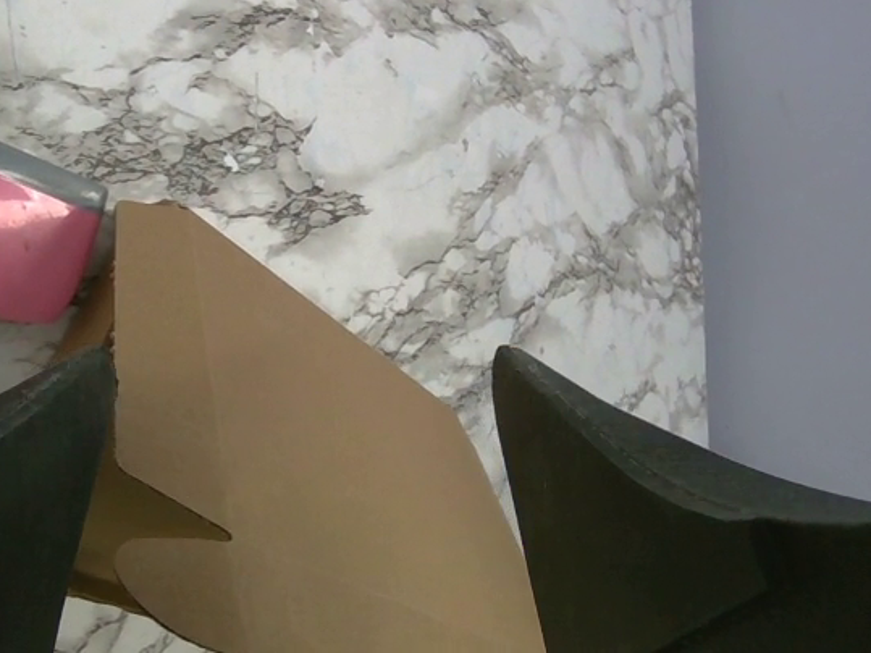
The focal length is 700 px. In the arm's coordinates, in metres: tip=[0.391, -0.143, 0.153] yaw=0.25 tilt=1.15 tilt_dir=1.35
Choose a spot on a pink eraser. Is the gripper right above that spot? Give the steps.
Pink eraser: pixel (26, 212)
Where the gripper would land: (156, 355)
Gap right in the picture ~ -0.013 m
Gap up in the picture ~ 0.045 m
Picture right, in the arm's axes = (cos(yaw), sin(yaw)) = (cos(0.25), sin(0.25)) = (0.969, 0.247)
Picture up, in the arm's axes = (-sin(yaw), cos(yaw)) = (-0.247, 0.969)
Move = gap right * picture right + gap up * picture up = -0.013 * (0.969, 0.247) + 0.045 * (-0.247, 0.969) = (-0.024, 0.040) m
Goal = tip + move = (0.391, -0.143) + (-0.024, 0.040) = (0.367, -0.103) m
Distance to move = sqrt((-0.024)**2 + 0.040**2) = 0.047 m
Lined up (within 0.02 m)? 0.047 >= 0.02, so no
